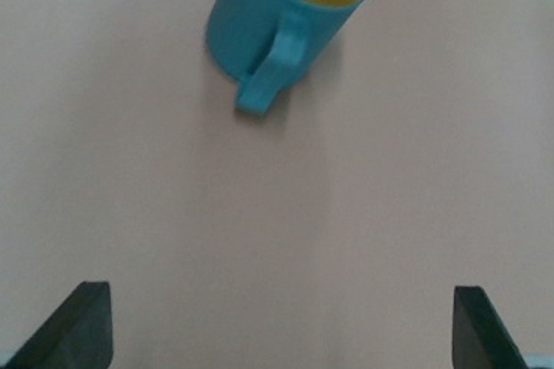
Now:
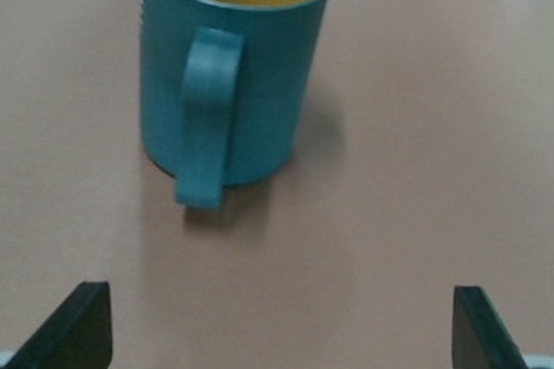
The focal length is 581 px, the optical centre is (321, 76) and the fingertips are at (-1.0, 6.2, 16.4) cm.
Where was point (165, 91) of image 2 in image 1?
[240, 32]
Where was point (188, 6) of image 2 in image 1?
out of view
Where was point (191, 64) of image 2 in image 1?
[273, 54]
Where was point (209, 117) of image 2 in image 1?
[278, 75]
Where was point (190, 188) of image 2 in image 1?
[250, 104]
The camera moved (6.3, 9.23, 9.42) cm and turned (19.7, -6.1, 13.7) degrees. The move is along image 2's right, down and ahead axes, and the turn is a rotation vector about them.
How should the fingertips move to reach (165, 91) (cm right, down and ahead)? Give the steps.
In image 1: (240, 32)
Lens distortion: small
Corrected for the turn = (240, 32) rotated by (-19.7, 6.1, -13.7) degrees = (317, 247)
Shift in y = 247 - 91 = 156 px
Pixels from centre = 247 - 76 = 171 px
Depth = (focal length * move down - pixels from centre * move ahead) / shift = (581 * 9.23 - 171 * 9.42) / 156 = (5362.63 - 1610.82) / 156 = 3751.81 / 156 = 24.1 cm
Right of the camera = (x - centre x) * depth / focal length = (165 - 321) * 24.1 / 581 = -6.5 cm
Down from the camera = (y - centre y) * depth / focal length = (91 - 76) * 24.1 / 581 = 0.6 cm
Offset = (right, down, depth) - fingertips = (-6.5, 0.6, 24.1) - (-1.0, 6.2, 16.4) = (-5.5, -5.6, 7.7) cm
Is that point where the fingertips would close? no
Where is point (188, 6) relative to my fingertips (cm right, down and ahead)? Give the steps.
In image 1: out of view, so can't triangulate
Depth by eye ≈ 21.6 cm
Right of the camera = (x - centre x) * depth / focal length = (188 - 321) * 21.6 / 581 = -4.9 cm
Down from the camera = (y - centre y) * depth / focal length = (6 - 76) * 21.6 / 581 = -2.6 cm
Offset = (right, down, depth) - fingertips = (-4.9, -2.6, 21.6) - (-1.0, 6.2, 16.4) = (-3.9, -8.8, 5.2) cm
Is that point where the fingertips would close? no
